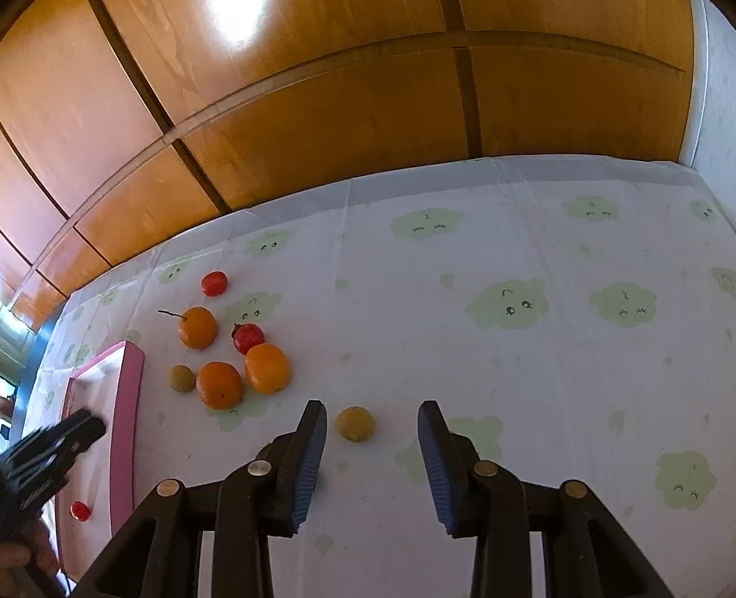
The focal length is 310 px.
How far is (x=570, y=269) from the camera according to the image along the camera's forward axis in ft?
0.723

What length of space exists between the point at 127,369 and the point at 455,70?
493 mm

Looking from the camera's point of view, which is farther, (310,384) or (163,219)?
(163,219)

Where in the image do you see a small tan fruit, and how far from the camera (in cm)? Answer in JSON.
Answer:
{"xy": [355, 423], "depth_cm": 18.1}

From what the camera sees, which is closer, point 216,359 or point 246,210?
point 216,359

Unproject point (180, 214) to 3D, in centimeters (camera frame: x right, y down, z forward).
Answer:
(-31.6, -15.0, 44.4)

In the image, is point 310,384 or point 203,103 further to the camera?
point 203,103

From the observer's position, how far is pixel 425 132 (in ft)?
1.126

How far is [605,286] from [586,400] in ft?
0.339

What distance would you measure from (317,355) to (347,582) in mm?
169

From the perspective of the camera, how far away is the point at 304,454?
7.9 cm

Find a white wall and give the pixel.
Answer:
[731, 90]

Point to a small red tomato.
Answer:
(79,509)

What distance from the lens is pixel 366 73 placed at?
286 mm

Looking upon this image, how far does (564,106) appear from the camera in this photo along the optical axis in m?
0.276

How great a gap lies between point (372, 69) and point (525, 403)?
359 millimetres

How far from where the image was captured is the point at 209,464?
0.659 feet

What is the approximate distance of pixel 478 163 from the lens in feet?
1.104

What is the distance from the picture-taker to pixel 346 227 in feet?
1.049

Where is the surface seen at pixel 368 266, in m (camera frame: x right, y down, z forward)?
(0.000, -0.029, 0.278)
